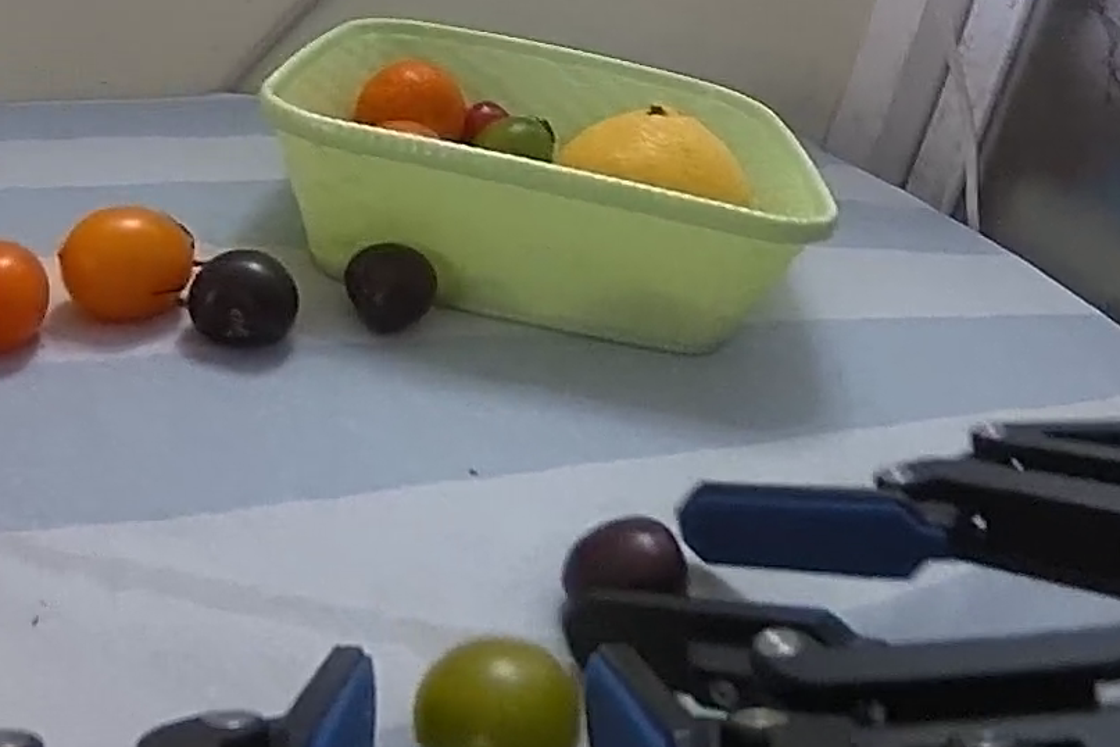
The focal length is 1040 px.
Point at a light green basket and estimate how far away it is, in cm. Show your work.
Location: (543, 252)
Opposite edges: (274, 131), (817, 240)
Apparent span = √((817 − 274)² + (240 − 131)²) = 554 px
Physical span ≈ 15.3 cm
Depth = focal length × physical span ÷ apparent span = 1040 × 15.3 ÷ 554 = 28.7 cm
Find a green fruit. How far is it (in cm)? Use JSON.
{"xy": [498, 712], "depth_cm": 14.8}
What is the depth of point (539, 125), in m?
0.378
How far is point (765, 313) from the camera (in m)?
0.355
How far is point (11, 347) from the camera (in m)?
0.238
